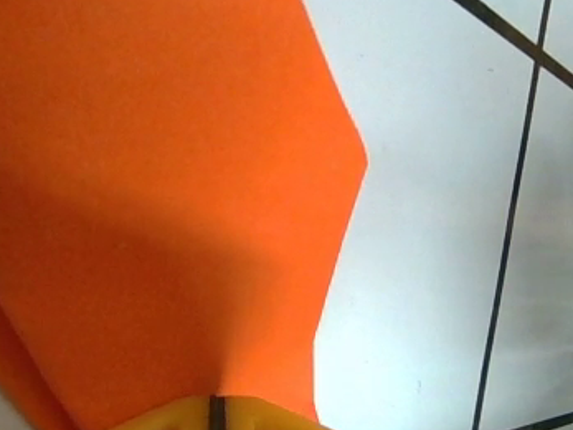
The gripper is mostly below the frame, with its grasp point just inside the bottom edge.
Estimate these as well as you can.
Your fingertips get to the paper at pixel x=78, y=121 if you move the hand 16 mm to the left, 46 mm up and 2 mm forward.
